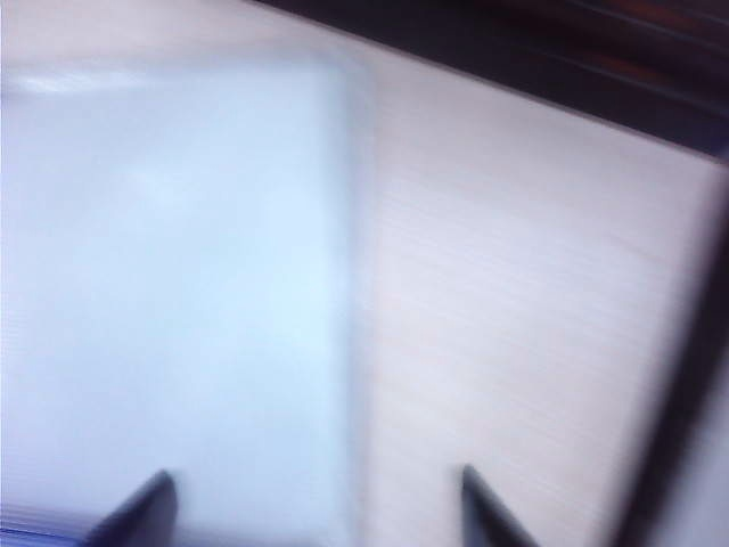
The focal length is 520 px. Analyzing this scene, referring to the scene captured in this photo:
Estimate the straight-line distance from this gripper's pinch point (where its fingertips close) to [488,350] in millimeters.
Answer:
148

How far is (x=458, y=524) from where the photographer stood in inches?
8.96

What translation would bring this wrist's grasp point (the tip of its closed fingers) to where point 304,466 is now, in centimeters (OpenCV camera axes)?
(-2.2, 5.3, 14.4)

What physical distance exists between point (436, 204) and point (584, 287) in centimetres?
7.4

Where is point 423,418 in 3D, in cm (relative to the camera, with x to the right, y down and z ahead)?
(2.3, 6.6, 23.3)

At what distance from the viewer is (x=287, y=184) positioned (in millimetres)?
250

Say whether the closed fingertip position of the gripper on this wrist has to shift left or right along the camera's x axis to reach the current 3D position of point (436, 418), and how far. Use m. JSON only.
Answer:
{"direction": "right", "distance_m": 0.038}

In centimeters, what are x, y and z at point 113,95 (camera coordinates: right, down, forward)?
(-13.3, -9.1, 26.8)

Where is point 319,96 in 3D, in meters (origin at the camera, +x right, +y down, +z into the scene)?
(-0.025, -0.085, 0.250)

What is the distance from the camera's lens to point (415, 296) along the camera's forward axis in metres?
0.237

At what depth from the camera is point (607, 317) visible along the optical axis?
22.3 centimetres

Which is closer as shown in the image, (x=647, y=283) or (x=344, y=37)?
(x=647, y=283)

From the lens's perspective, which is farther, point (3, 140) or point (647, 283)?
point (3, 140)

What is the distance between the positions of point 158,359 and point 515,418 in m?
0.171

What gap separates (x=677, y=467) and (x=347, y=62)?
0.228 m

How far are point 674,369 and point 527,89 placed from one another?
135 mm

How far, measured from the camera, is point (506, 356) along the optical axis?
9.00 inches

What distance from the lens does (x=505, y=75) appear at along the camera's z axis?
23.0cm

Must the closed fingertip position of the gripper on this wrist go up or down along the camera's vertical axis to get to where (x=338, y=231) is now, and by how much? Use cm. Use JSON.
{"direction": "up", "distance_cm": 5.6}

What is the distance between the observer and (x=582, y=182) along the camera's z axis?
0.228 meters

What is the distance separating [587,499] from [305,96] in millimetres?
221

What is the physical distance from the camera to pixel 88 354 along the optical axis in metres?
0.262

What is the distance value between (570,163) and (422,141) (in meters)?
0.066

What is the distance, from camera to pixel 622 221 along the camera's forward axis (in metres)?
0.225

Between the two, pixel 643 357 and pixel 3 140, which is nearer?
pixel 643 357
